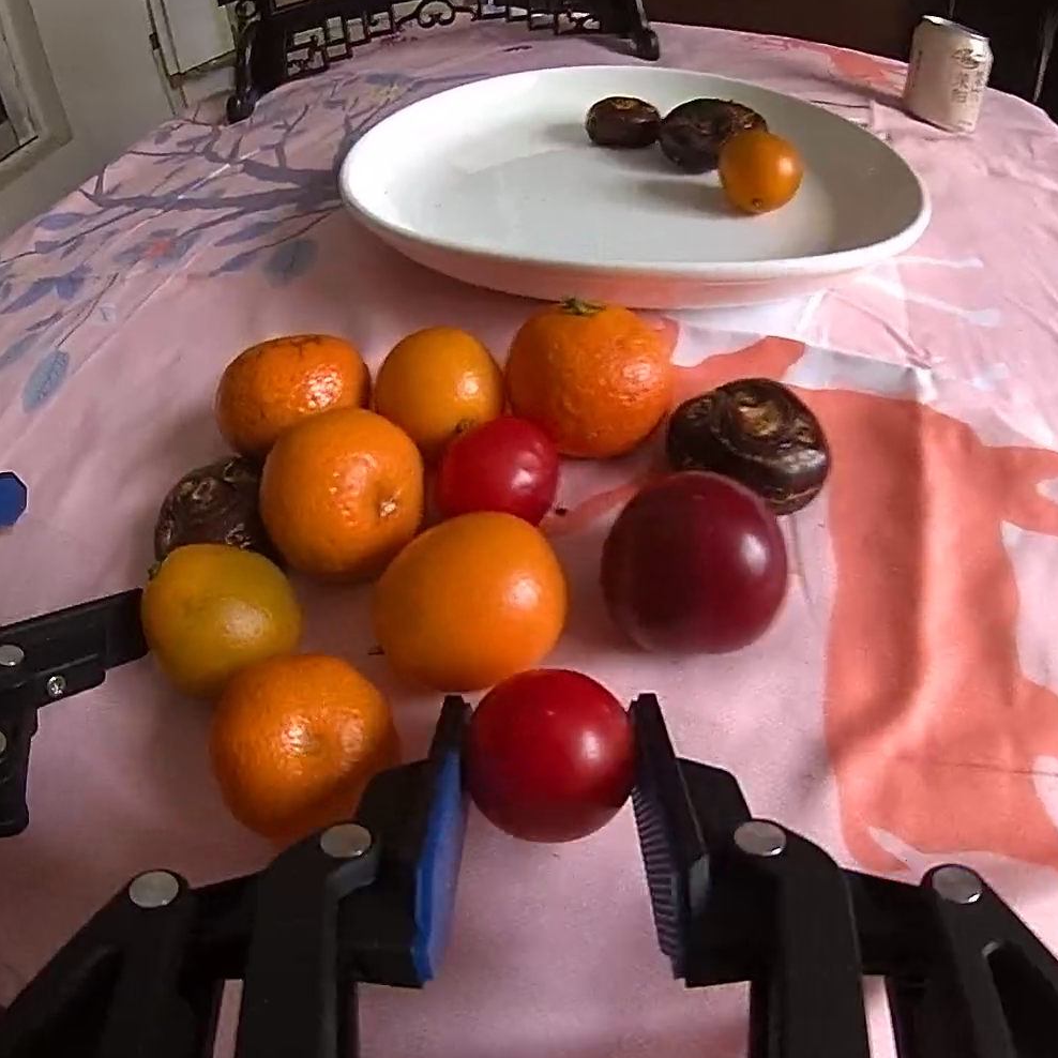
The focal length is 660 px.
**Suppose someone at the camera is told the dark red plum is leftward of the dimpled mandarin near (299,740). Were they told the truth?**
no

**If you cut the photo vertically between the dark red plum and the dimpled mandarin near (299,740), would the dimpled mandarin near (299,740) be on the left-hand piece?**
yes

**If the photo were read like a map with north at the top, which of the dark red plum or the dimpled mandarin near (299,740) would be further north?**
the dark red plum

